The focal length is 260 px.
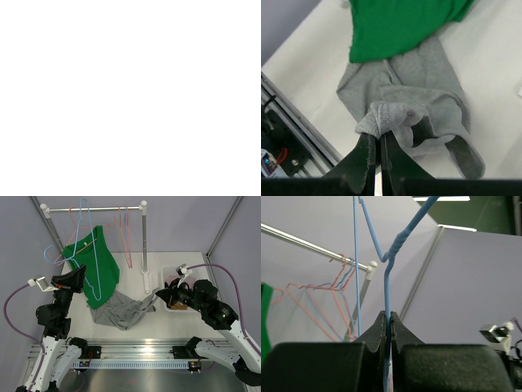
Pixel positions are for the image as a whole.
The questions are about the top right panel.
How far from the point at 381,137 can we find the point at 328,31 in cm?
66.5

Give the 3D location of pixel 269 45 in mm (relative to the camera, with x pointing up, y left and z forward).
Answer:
(167, 387, 810)

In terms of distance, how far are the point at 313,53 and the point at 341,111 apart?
21.8cm

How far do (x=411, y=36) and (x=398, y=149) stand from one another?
0.492 metres

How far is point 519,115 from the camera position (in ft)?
1.528

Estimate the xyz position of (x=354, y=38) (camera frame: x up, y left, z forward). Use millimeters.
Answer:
(140, 88, 609)

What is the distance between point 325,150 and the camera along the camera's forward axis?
1.913 feet

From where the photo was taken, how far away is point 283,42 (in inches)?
30.82

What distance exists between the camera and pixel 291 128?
0.635m

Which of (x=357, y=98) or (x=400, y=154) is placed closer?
(x=400, y=154)

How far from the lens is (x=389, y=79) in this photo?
0.563 metres

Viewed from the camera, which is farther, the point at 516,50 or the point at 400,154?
the point at 516,50

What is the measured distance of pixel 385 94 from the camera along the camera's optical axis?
1.806 feet

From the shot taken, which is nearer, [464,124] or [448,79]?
[464,124]

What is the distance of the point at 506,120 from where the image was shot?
1.539ft

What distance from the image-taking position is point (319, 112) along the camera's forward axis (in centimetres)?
62.5

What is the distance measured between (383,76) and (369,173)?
0.500 meters
